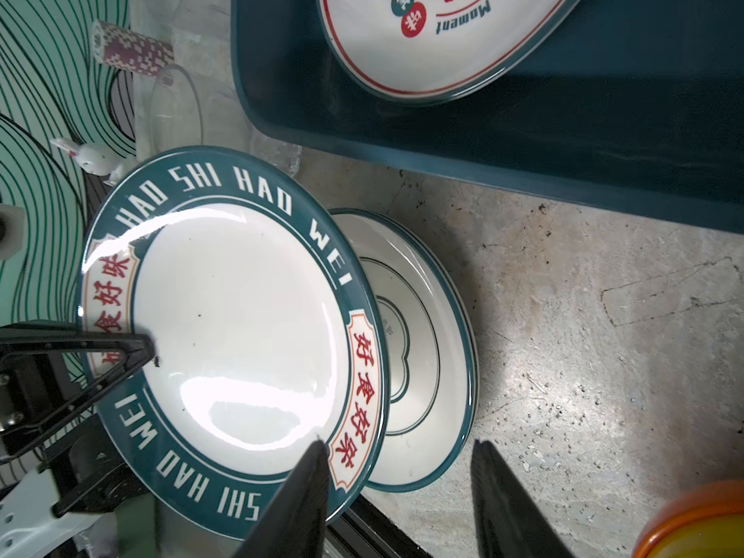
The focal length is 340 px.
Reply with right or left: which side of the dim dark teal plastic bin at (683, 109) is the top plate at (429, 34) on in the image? Left
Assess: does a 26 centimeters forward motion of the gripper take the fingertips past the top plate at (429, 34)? Yes
